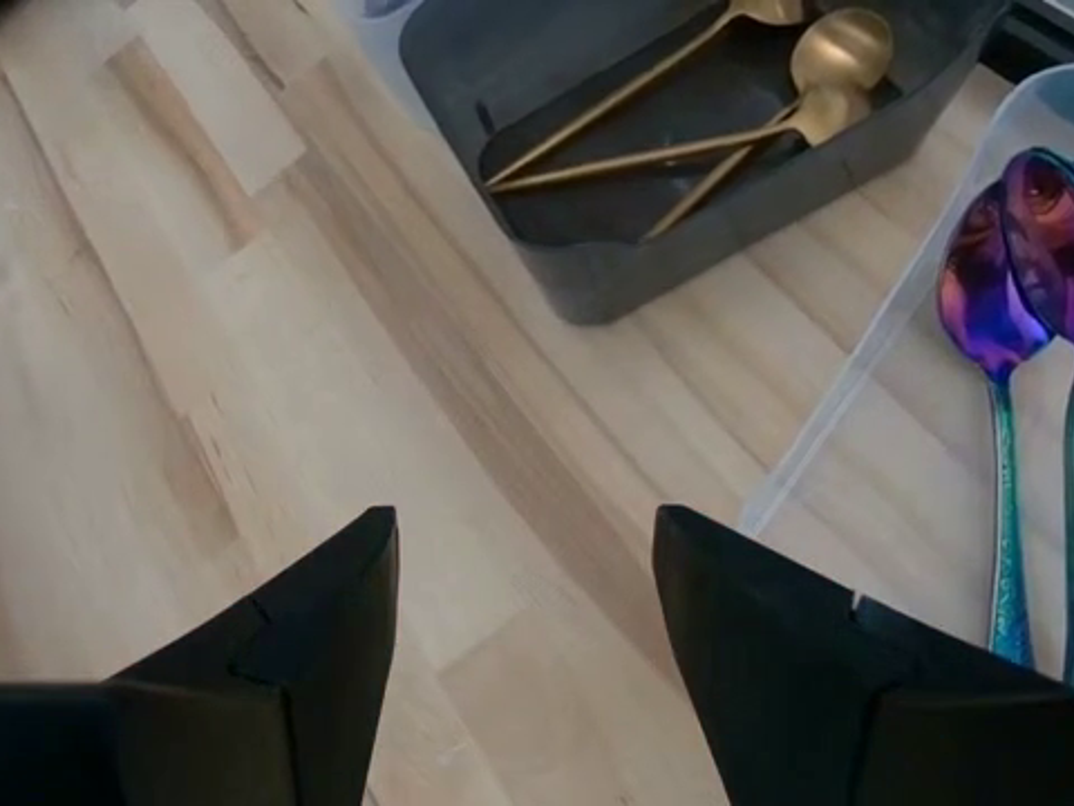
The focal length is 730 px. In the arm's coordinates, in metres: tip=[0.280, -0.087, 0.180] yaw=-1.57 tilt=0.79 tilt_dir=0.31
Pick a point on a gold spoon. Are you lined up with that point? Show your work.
Gold spoon: at (844, 45)
Going straight down, the gripper lands at: (640, 633)
Error right in the picture ~ 0.111 m
Error up in the picture ~ 0.242 m
Picture right, in the arm's axes = (cos(yaw), sin(yaw)) = (cos(-1.57), sin(-1.57)) = (0.001, -1.000)
Picture up, in the arm's axes = (-sin(yaw), cos(yaw)) = (1.000, 0.001)
Move = error right * picture right + error up * picture up = 0.111 * (0.001, -1.000) + 0.242 * (1.000, 0.001) = (0.242, -0.111) m
New position = tip + move = (0.280, -0.087) + (0.242, -0.111) = (0.522, -0.198) m
Length of the move = sqrt(0.242**2 + (-0.111)**2) = 0.266 m
Lined up (within 0.02 m)? 0.266 >= 0.02, so no
